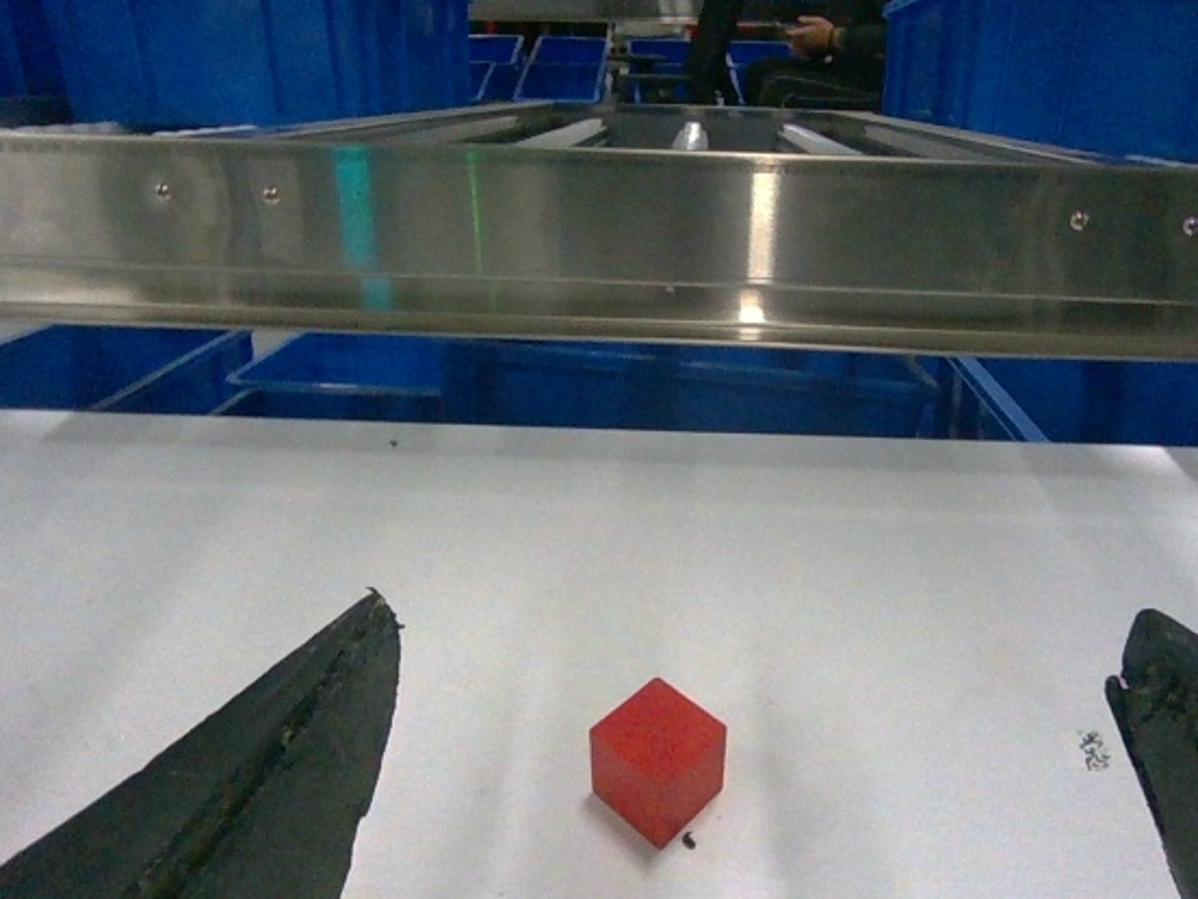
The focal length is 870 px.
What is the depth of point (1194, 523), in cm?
48.1
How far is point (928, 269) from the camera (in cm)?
44.9
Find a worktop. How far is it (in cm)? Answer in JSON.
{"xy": [878, 549], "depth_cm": 44.8}
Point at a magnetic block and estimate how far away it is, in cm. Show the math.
Pixel: (657, 761)
Endpoints: (611, 807), (703, 708)
Size in pixels = sqrt((703 - 611)**2 + (807 - 708)**2) = 135 px
Real size ~ 4.8 cm
Distance = focal length * real size / size in pixels = 870 * 4.8 / 135 = 30.9 cm
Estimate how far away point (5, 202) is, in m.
0.447
